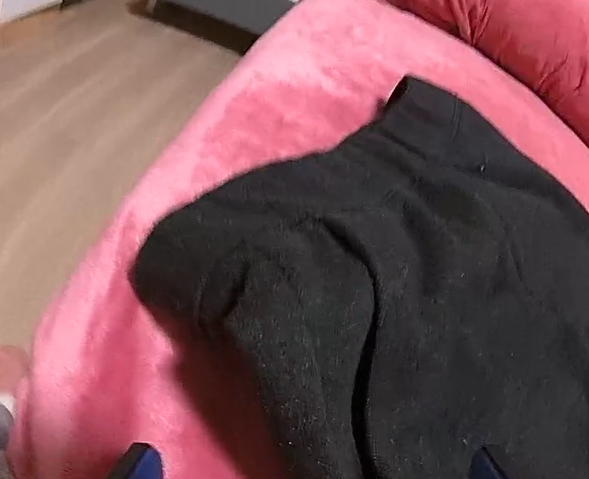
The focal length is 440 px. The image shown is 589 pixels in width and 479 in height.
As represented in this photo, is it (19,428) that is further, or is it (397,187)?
(397,187)

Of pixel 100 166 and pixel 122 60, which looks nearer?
pixel 100 166

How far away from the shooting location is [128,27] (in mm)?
1285

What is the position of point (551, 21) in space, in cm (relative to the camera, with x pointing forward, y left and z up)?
(73.5, -51.4, 48.5)

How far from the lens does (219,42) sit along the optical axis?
1423mm

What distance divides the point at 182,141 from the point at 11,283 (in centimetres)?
52.5

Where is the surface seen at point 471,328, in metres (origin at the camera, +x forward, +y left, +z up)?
(0.193, -0.083, -0.040)

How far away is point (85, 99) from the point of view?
0.969m

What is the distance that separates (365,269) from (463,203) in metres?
0.111

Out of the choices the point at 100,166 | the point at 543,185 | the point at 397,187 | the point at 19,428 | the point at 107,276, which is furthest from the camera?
the point at 100,166

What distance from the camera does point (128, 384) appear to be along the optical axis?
0.495 ft

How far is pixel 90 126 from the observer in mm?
915

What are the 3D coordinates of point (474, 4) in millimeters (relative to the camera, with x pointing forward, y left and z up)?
(747, -341, 485)

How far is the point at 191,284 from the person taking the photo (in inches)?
6.19

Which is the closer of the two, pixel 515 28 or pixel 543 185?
pixel 543 185

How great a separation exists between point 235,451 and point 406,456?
0.221 ft

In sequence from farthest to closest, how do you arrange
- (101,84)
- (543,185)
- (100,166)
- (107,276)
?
(101,84) → (100,166) → (543,185) → (107,276)

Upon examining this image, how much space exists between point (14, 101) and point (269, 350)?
3.451 feet

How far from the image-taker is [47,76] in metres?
0.972

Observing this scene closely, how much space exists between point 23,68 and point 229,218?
3.719 ft

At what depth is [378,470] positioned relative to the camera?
14.7 centimetres

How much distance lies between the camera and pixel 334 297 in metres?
0.167

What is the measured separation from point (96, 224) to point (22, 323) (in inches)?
9.39
